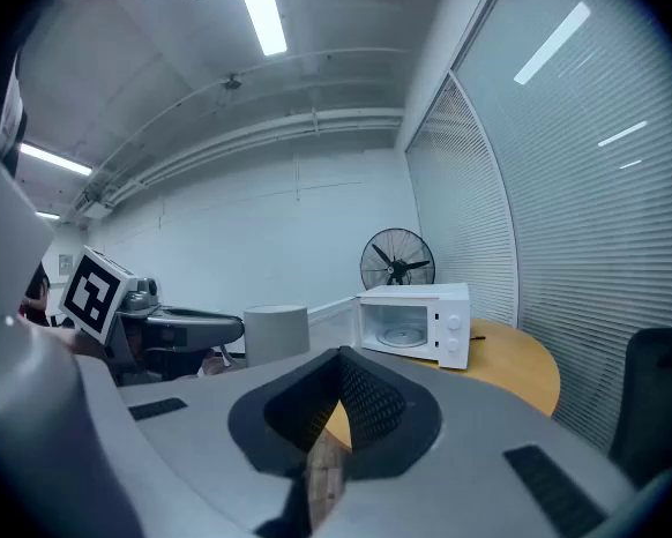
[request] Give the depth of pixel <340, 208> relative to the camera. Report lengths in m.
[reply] 1.978 m
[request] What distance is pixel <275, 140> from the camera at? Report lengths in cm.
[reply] 169.1 cm
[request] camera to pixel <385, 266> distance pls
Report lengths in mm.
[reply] 1654 mm
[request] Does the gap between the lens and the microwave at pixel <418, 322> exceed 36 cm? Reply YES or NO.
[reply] YES
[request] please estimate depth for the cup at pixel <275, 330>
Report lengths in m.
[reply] 0.177 m
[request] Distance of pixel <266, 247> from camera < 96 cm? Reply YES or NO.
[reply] NO
